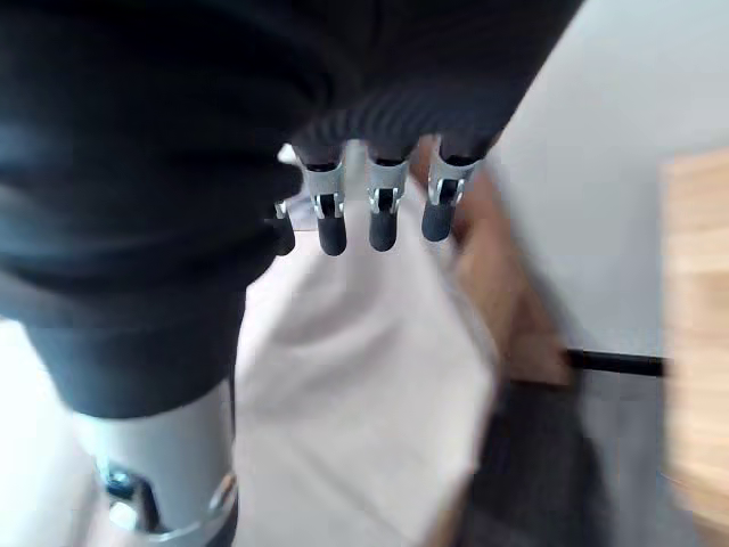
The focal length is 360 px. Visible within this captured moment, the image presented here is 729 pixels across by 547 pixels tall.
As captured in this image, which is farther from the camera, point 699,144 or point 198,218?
point 699,144

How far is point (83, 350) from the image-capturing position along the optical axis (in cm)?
6.7

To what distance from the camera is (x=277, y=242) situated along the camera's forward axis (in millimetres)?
77

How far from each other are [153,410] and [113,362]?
1.5 centimetres

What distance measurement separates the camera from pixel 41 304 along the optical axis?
58 mm

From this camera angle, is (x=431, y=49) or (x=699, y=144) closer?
(x=431, y=49)

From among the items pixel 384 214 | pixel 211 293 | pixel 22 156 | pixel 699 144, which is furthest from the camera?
pixel 699 144

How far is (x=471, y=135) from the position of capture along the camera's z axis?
10.3 centimetres

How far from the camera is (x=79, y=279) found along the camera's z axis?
57 millimetres

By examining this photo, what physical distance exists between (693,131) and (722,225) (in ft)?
0.49

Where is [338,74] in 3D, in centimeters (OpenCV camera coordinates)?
(-0.1, -3.6, 6.1)

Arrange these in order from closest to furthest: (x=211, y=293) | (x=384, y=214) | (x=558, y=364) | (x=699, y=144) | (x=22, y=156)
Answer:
(x=22, y=156) < (x=211, y=293) < (x=384, y=214) < (x=699, y=144) < (x=558, y=364)

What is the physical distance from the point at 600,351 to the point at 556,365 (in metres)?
0.14

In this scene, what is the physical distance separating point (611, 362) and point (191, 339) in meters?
0.99

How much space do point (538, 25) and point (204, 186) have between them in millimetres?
64

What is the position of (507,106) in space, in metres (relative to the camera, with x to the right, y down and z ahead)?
(0.036, -0.042, 0.082)

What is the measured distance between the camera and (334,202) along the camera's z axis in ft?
0.54

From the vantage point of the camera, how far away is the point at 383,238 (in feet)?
0.68

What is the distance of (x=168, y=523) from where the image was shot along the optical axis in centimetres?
9.9

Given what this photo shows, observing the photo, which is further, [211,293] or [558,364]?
[558,364]

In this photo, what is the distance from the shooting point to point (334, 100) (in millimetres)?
65

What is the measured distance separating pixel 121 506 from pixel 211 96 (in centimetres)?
10.1

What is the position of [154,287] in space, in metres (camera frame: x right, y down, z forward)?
(-0.033, -0.001, 0.061)
